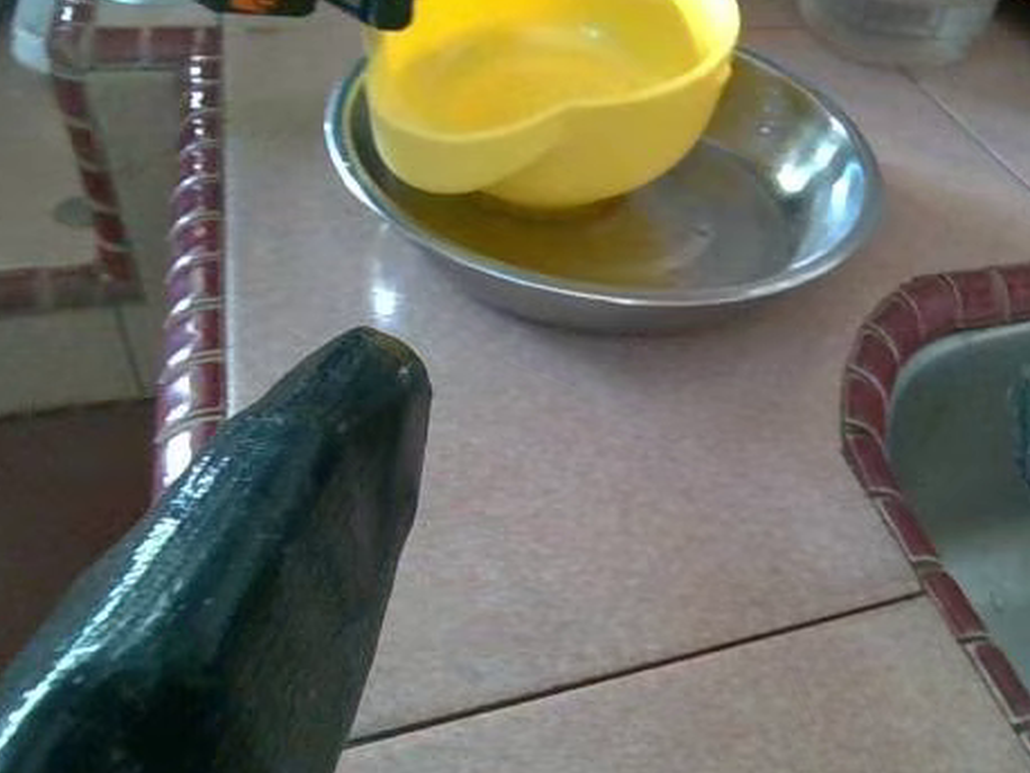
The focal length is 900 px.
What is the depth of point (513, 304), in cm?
24.5
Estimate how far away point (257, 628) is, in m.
0.060
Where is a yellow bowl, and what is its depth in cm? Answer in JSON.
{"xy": [554, 70], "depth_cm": 29.9}
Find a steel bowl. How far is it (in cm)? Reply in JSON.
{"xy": [774, 198], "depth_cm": 31.6}
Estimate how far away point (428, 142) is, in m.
0.236
